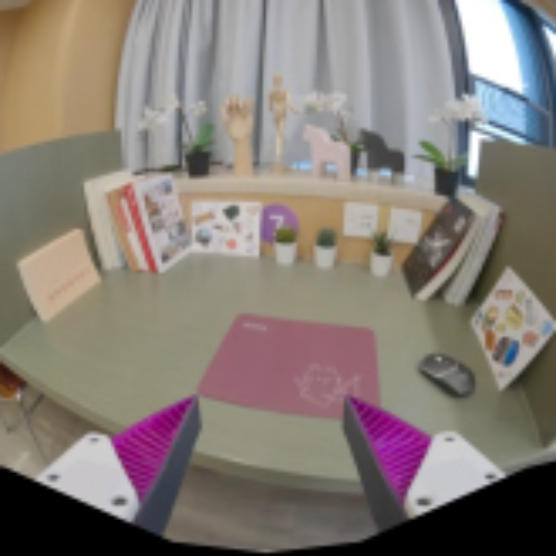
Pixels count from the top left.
Please tell me whether pixel 335,486 or pixel 368,288 is farther from the camera.
=> Pixel 368,288 is farther.
Tell me the distance between the camera and pixel 379,187. In millimeters, please.
=> It's roughly 715 mm from the lens.
Which is further into the scene, pixel 274,109 or pixel 79,345?
=> The farther one is pixel 274,109.
Which is farther from the spot the photo was taken from, pixel 284,473 or pixel 21,217?
=> Pixel 21,217 is more distant.
